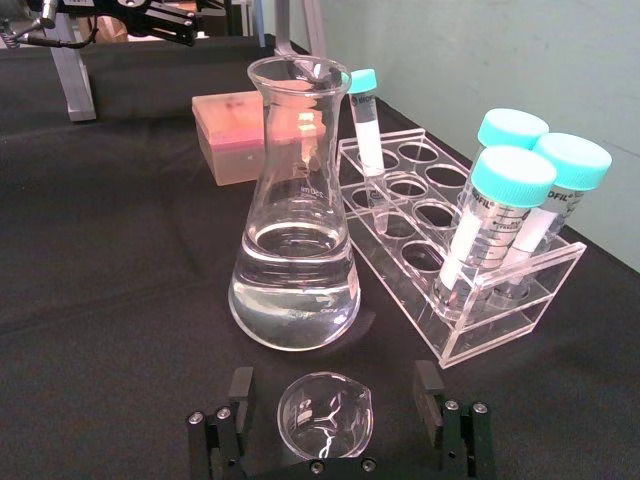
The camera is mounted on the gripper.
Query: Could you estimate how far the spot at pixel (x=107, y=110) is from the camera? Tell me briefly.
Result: 46.6 centimetres from the camera.
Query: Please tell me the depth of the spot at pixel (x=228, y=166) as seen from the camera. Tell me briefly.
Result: Maybe 35.5 centimetres.
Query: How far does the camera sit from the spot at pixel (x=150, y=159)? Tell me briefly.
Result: Maybe 39.0 centimetres.
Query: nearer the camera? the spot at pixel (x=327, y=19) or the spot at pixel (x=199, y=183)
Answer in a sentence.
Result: I'd say the spot at pixel (x=199, y=183).
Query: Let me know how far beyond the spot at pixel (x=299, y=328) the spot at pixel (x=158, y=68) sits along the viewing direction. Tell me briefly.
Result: Approximately 36.2 centimetres.
